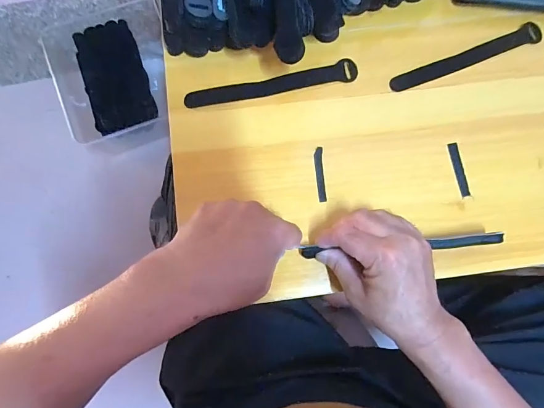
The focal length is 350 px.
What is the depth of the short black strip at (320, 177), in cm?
38.2
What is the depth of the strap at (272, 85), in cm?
40.1
